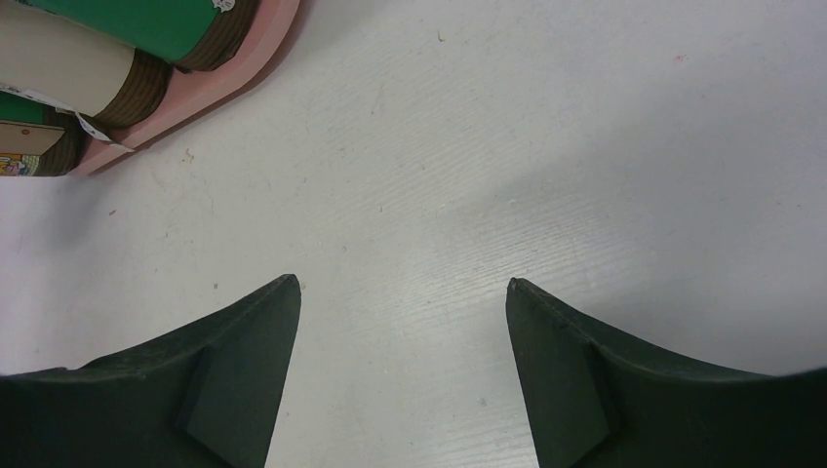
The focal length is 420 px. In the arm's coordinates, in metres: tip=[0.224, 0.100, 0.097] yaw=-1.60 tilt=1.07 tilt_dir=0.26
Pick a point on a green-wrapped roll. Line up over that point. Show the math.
Green-wrapped roll: at (190, 31)
Going straight down, the gripper lands at: (488, 286)
Error right in the picture ≈ -0.196 m
Error up in the picture ≈ 0.180 m
Picture right, in the arm's axes = (cos(yaw), sin(yaw)) = (cos(-1.60), sin(-1.60)) = (-0.029, -1.000)
Picture up, in the arm's axes = (-sin(yaw), cos(yaw)) = (1.000, -0.029)
Move = error right × picture right + error up × picture up = -0.196 × (-0.029, -1.000) + 0.180 × (1.000, -0.029) = (0.186, 0.191) m
Target = tip + move = (0.224, 0.100) + (0.186, 0.191) = (0.410, 0.291) m
Distance to move = √(0.186² + 0.191²) = 0.267 m
Already lined up (within 0.02 m)? 0.267 ≥ 0.02, so no
